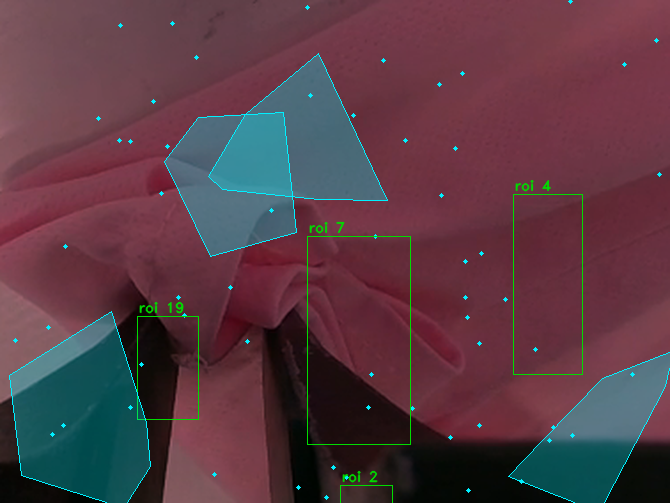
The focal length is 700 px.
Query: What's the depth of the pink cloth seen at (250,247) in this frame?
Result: Approximately 0.142m
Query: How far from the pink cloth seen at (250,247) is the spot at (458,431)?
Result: Approximately 0.101m
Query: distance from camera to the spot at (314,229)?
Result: Approximately 0.144m
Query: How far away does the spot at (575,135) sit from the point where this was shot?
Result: Approximately 0.147m
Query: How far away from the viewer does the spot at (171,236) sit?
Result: Approximately 0.130m
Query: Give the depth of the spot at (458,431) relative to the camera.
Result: Approximately 0.210m
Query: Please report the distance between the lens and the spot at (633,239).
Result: Approximately 0.171m
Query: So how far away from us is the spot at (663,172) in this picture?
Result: Approximately 0.165m
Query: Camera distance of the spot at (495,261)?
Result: Approximately 0.168m
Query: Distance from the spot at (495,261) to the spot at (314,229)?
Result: Approximately 0.048m
